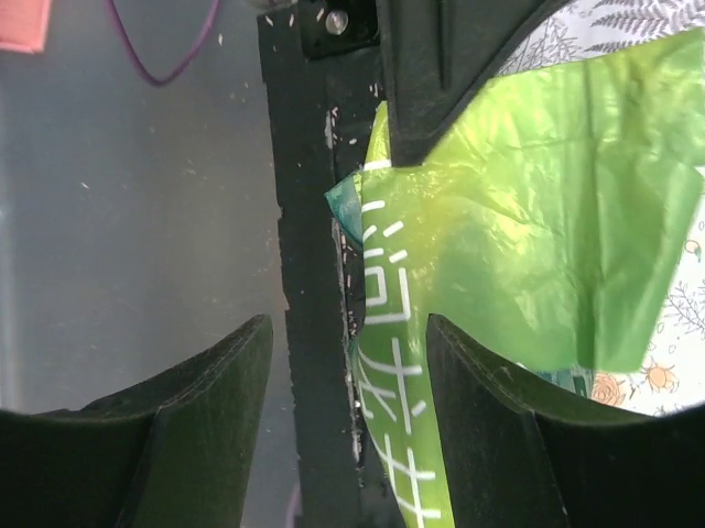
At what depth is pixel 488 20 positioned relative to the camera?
6.30 inches

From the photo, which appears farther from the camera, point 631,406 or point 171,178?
point 171,178

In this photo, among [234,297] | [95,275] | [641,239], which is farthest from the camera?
[95,275]

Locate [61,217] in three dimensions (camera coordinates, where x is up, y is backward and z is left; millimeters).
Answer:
(57, -471, 321)

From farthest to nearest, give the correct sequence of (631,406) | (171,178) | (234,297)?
(171,178) → (234,297) → (631,406)

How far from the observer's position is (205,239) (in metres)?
0.408

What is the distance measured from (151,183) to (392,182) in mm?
331

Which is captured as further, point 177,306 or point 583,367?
point 177,306

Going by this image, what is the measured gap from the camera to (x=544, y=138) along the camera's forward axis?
170mm

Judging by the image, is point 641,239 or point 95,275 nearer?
point 641,239

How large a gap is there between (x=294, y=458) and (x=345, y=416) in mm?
63

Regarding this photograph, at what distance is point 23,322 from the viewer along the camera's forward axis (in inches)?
19.20

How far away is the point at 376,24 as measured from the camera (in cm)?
35.3

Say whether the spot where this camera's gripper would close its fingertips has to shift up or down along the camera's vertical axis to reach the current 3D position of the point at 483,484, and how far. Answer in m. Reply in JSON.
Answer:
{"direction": "down", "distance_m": 0.024}

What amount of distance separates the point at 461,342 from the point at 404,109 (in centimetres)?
10.5

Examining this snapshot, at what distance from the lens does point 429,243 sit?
18.0 cm

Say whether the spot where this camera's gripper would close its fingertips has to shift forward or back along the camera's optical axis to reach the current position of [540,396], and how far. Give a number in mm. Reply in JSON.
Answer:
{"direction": "back", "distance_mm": 69}

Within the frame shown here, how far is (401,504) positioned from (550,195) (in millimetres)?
149

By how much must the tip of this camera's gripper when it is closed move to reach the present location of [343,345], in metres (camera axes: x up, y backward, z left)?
(-0.045, -0.212, 0.007)

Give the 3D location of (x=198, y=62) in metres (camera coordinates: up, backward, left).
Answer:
(0.199, -0.413, 0.148)

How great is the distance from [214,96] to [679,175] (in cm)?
37.9

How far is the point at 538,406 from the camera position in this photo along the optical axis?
0.074 meters

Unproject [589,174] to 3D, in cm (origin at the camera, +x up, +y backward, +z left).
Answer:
(3.6, -16.4, -9.1)

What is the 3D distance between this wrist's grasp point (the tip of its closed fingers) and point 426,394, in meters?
0.053

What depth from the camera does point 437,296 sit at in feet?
0.585

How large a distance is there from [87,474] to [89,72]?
53.4 cm

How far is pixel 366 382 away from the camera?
0.640 ft
